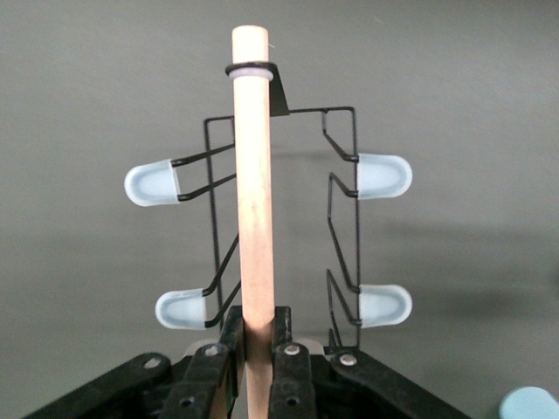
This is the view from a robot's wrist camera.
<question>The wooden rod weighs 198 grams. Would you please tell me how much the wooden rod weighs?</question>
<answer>The wooden rod weighs 198 grams.</answer>
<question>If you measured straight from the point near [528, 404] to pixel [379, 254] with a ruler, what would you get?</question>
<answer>Just about 30.8 cm.</answer>
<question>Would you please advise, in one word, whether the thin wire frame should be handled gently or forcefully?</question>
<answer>Gently</answer>
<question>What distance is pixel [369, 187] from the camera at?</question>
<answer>Pixel [369, 187] sits about 16.0 cm away.</answer>
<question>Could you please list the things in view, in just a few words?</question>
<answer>Wooden rod, black wire frame with pale tips, black gripper, pale blue round object, grey surface.</answer>
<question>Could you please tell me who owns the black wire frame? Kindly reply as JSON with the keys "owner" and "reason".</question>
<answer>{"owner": null, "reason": "The photo doesn't show who owns it, so I can't tell."}</answer>
